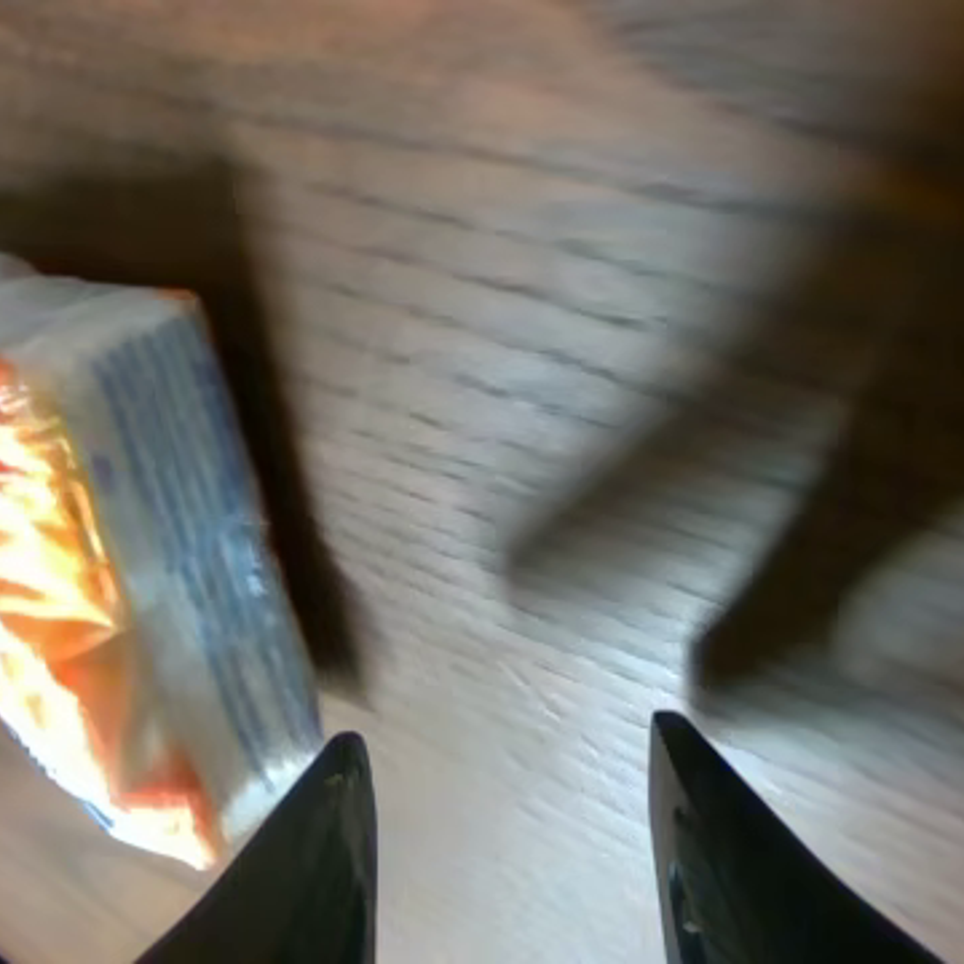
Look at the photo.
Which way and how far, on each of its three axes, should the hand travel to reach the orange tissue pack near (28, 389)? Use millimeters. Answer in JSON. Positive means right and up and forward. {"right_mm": -45, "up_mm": 43, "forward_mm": 9}
